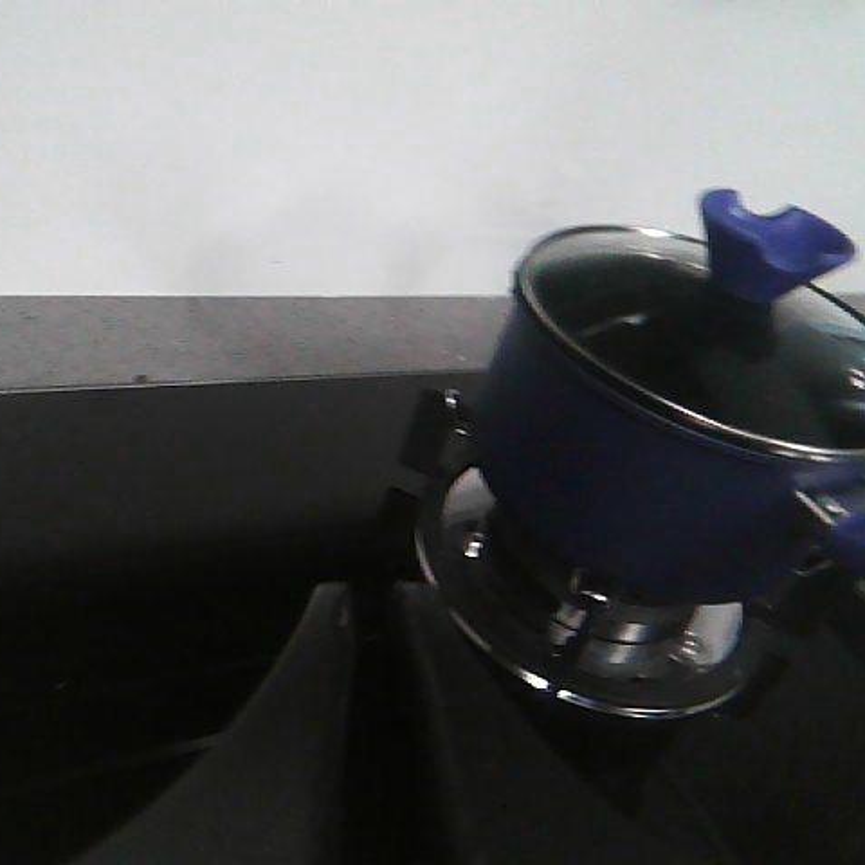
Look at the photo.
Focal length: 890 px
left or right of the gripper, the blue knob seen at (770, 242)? right
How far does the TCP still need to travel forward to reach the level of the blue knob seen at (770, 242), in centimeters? 23.3
